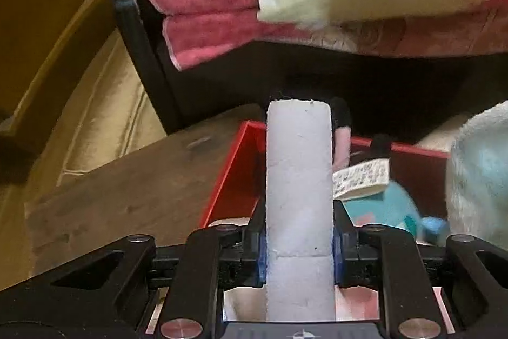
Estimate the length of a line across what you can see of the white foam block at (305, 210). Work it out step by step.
True size: about 1.8 cm
Edges: (266, 211), (333, 210)
Size in the image = sqrt((333 - 266)^2 + (211 - 210)^2) = 67 px
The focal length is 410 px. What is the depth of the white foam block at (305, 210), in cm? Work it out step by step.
Distance = focal length * true size / size in the image = 410 * 1.8 / 67 = 11.0 cm
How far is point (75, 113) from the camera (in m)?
0.729
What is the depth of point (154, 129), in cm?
70.2
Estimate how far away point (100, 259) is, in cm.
8.1
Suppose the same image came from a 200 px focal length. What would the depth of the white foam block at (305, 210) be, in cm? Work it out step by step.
Distance = focal length * true size / size in the image = 200 * 1.8 / 67 = 5.4 cm
